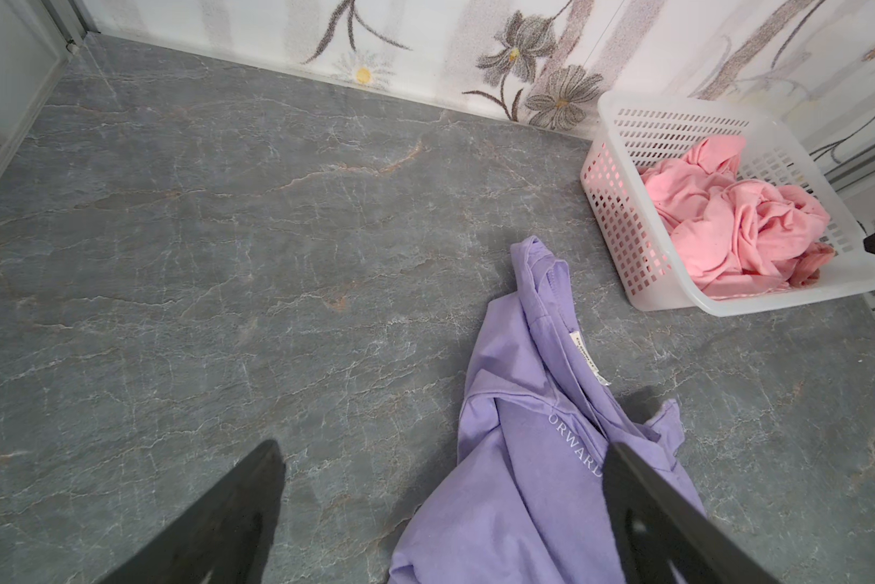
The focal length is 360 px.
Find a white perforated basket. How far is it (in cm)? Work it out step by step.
Location: (617, 206)
Endpoints: (586, 197), (853, 217)
Apparent size = √((853 − 586)² + (217 − 197)²) = 268 px
Real size ≈ 34.6 cm
Depth = focal length × real size / apparent size = 360 × 34.6 / 268 = 46.5 cm
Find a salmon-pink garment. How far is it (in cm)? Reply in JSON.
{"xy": [735, 224], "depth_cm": 42.8}
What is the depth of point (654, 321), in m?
0.441
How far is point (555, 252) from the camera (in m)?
0.445
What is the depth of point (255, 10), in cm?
40.7
